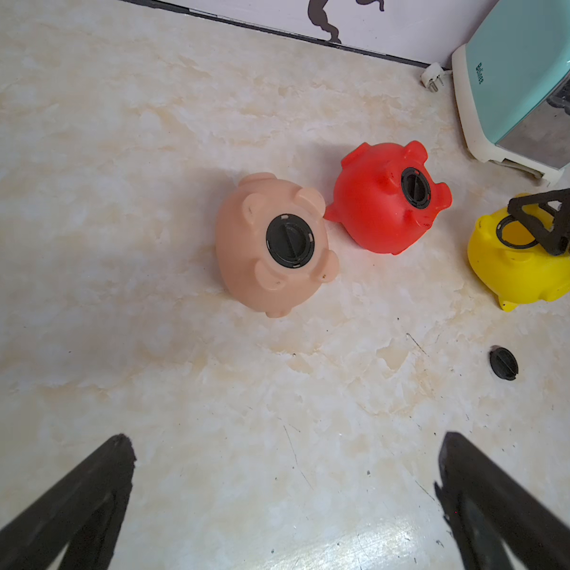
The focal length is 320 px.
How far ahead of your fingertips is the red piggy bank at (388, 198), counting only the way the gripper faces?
0.254 meters.

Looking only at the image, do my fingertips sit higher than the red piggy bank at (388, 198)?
No.

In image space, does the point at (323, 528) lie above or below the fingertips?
Below.

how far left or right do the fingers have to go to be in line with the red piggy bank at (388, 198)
Right: 0.105 meters.

